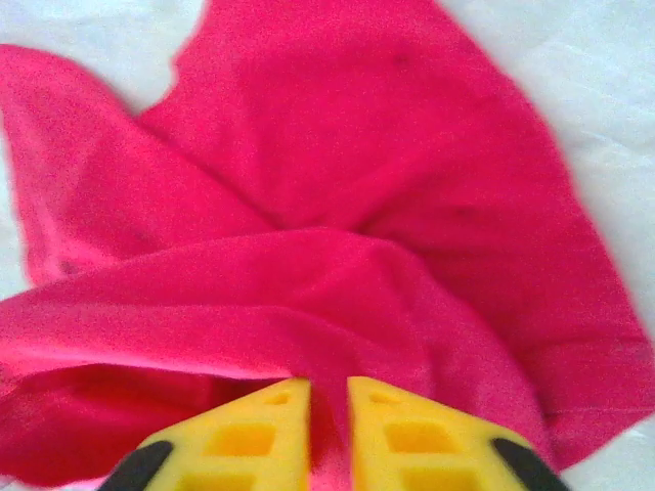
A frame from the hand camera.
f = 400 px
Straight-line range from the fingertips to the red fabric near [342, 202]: 5 in.
